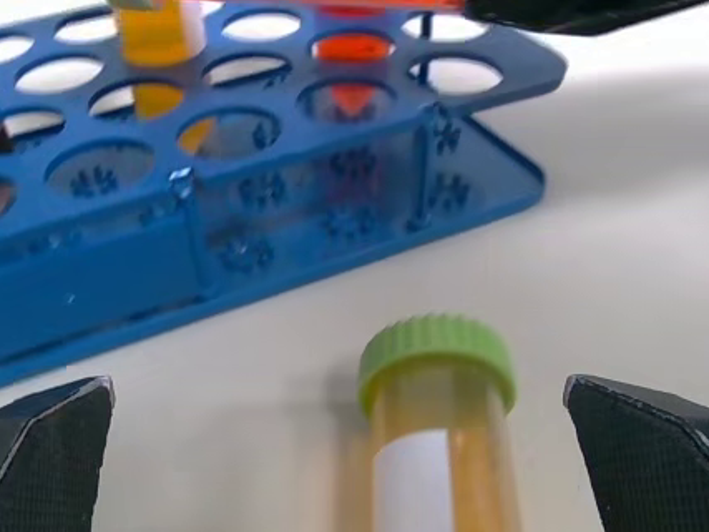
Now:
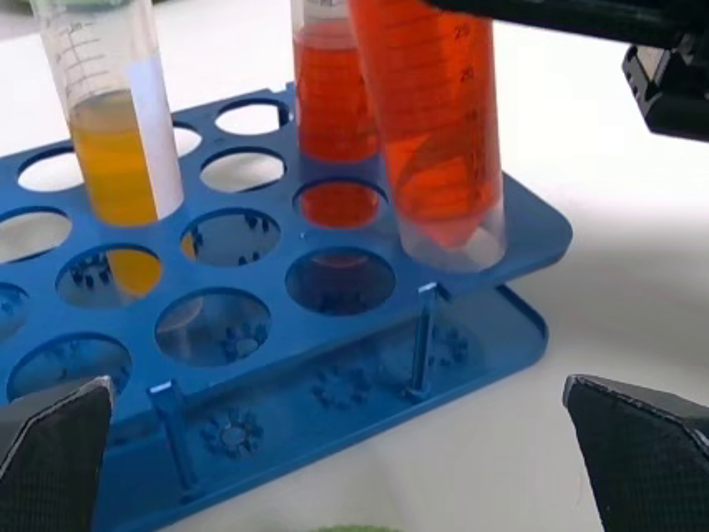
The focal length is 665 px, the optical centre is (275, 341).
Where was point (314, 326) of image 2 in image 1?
[322, 132]
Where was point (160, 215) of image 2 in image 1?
[184, 57]
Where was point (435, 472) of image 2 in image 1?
[432, 288]
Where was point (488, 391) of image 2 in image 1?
[487, 228]
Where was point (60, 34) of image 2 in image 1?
out of view
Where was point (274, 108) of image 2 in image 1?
out of view
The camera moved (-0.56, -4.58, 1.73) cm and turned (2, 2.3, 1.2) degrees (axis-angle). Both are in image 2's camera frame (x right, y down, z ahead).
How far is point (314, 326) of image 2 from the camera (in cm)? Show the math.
Match in image 1: (322, 132)
Lens distortion: small
With the camera's turn undone = (322, 132) rotated by (-2, -2.3, -1.2) degrees = (291, 157)
Disparity in y = 157 - 326 = -169 px
Pixels from centre = 157 - 341 = -184 px
Depth = (focal length * move down - pixels from centre * move ahead) / disparity = (665 * (-4.58) - (-184) * 1.73) / (-169) = (-3045.7 - (-318.32)) / (-169) = -2727.38 / (-169) = 16.1 cm
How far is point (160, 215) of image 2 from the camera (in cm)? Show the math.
Match in image 1: (184, 57)
Lens distortion: small
With the camera's turn undone = (184, 57) rotated by (-2, -2.3, -1.2) degrees = (152, 85)
Disparity in y = 85 - 215 = -130 px
Pixels from centre = 85 - 341 = -256 px
Depth = (focal length * move down - pixels from centre * move ahead) / disparity = (665 * (-4.58) - (-256) * 1.73) / (-130) = (-3045.7 - (-442.88)) / (-130) = -2602.82 / (-130) = 20.0 cm
